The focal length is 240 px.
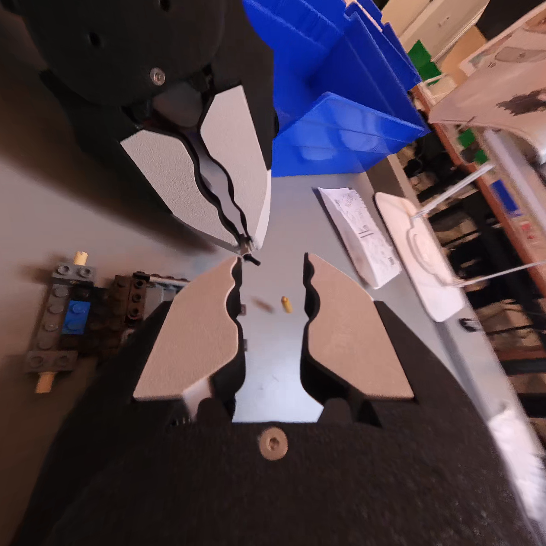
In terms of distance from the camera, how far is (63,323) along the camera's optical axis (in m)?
0.113

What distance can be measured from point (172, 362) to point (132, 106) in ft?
0.372

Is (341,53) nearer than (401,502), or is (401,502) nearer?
(401,502)

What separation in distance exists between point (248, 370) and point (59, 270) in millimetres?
117

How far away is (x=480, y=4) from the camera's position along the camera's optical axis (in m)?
3.570

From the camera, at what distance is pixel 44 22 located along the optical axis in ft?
0.288

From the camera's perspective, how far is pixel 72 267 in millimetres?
117

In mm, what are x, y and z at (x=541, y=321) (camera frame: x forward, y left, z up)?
(1160, -1280, -233)

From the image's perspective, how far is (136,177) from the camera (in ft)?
0.413

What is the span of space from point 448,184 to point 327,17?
178.3 centimetres

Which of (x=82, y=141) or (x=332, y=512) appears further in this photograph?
(x=82, y=141)

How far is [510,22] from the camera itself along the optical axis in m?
1.276

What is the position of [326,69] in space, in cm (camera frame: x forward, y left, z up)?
(40.1, -8.7, 33.6)

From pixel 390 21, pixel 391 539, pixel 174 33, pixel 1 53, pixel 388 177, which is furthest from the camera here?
pixel 390 21

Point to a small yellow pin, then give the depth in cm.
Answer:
[286,304], 19.6 cm

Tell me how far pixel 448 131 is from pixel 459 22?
4118 millimetres

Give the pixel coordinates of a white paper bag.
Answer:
(360,234)

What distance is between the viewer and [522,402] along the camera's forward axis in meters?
1.423

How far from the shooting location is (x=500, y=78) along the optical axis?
294mm
